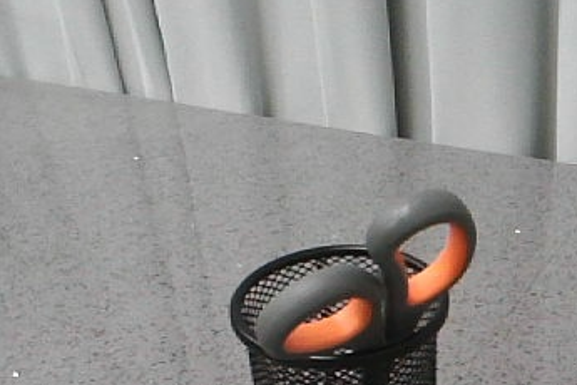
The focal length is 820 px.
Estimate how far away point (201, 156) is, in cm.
74.1
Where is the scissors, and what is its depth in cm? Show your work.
Position in the image: (383, 307)
Endpoints: (286, 359), (470, 214)
Size in pixels = √((470 − 286)² + (359 − 214)²) = 234 px
Real size ≈ 7.9 cm
Depth = focal length × real size ÷ size in pixels = 820 × 7.9 ÷ 234 = 27.7 cm
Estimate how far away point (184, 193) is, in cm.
67.2
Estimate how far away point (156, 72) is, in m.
0.870
